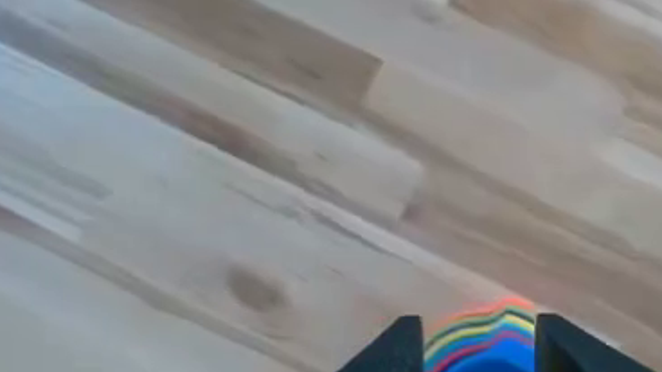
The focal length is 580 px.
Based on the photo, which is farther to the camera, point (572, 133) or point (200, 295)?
point (200, 295)

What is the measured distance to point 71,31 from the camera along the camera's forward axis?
1.288 ft

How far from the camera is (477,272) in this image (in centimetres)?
31.9

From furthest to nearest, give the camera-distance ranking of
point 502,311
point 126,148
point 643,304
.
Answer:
point 126,148 > point 643,304 > point 502,311

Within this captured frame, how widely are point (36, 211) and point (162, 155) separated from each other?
8.4cm

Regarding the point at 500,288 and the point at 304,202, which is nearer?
the point at 500,288

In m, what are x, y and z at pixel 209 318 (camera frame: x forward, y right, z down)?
(0.349, -0.069, 0.078)

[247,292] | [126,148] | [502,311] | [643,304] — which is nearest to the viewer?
[502,311]

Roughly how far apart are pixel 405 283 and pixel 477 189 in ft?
0.22

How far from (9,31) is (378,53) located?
229 mm

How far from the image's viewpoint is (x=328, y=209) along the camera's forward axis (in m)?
0.34

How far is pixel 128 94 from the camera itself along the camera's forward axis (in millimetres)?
379

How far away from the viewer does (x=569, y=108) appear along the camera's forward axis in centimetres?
32.0

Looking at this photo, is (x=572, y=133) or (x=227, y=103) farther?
(x=227, y=103)

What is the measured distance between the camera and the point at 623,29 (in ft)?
1.05

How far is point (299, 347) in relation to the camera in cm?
33.6

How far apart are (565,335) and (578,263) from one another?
244 mm

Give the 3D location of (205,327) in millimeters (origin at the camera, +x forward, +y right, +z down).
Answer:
(349, -71, 83)

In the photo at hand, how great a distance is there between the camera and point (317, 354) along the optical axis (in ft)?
1.09

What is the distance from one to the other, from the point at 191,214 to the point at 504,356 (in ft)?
0.67

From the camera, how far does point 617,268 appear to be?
0.30m

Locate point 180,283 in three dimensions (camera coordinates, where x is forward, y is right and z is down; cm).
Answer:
(35.6, -8.6, 5.8)

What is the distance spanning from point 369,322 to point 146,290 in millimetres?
134
